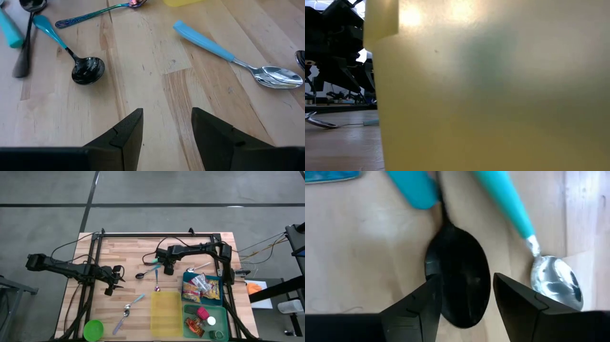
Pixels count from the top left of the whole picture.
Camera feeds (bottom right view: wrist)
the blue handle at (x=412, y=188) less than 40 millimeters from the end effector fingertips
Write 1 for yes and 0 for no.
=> 0
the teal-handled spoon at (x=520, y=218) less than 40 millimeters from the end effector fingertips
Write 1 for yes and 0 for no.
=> 0
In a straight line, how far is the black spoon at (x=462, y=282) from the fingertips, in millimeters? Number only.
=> 7
